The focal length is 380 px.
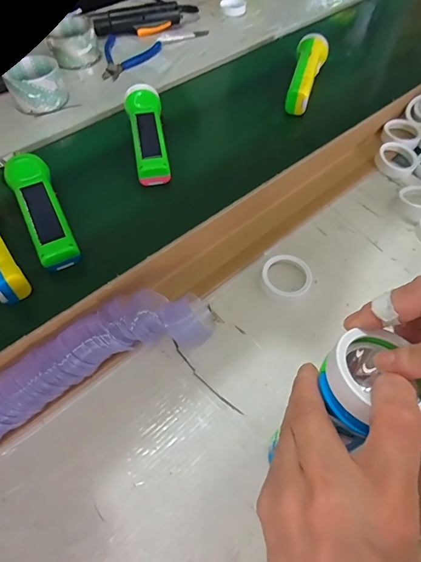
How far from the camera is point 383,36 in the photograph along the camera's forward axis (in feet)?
3.507

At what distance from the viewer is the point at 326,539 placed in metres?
0.157

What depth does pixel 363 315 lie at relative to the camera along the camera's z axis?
0.671ft

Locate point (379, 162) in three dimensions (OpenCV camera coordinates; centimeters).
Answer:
(22.6, -15.8, 50.3)

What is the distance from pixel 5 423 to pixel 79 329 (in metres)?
0.090

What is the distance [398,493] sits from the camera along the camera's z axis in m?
0.151

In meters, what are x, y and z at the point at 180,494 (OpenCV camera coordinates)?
(-0.024, 0.171, 0.302)

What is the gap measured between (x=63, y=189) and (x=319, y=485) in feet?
1.514

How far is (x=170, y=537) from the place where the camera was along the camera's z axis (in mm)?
287

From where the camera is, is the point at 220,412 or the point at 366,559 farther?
the point at 220,412

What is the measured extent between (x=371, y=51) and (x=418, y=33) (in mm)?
303

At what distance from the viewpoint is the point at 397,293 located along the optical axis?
0.636ft

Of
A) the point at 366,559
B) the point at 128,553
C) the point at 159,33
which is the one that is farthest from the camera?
the point at 159,33

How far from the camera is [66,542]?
284 mm

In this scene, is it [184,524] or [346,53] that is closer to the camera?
[184,524]

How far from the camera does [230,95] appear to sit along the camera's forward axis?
62.5cm

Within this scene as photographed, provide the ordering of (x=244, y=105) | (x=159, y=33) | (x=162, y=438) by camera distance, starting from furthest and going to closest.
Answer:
1. (x=159, y=33)
2. (x=244, y=105)
3. (x=162, y=438)

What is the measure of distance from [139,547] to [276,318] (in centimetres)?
22.7

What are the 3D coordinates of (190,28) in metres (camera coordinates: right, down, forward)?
(-0.039, -0.501, 0.750)

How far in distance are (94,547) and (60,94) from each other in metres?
0.599

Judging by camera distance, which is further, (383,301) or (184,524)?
(184,524)

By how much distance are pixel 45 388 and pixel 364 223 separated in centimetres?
39.1

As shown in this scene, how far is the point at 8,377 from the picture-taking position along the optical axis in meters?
0.307
